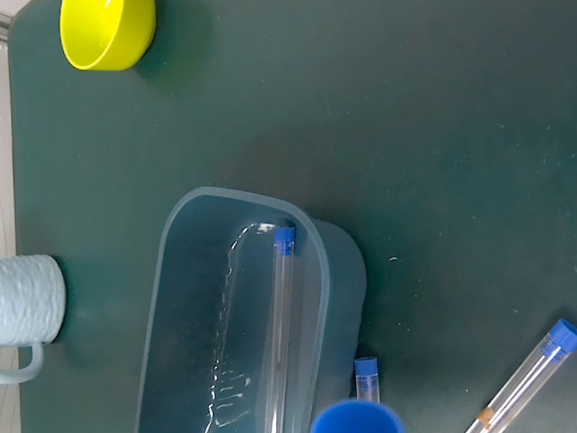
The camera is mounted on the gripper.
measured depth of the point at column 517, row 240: 276 millimeters.
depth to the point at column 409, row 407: 310 millimeters.
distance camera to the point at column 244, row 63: 444 millimeters.
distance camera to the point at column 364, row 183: 350 millimeters.
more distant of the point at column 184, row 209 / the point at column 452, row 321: The point at column 184, row 209.
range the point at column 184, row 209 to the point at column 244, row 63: 140 millimeters.
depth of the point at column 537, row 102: 277 millimeters.
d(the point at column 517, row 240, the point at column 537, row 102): 77 millimeters.
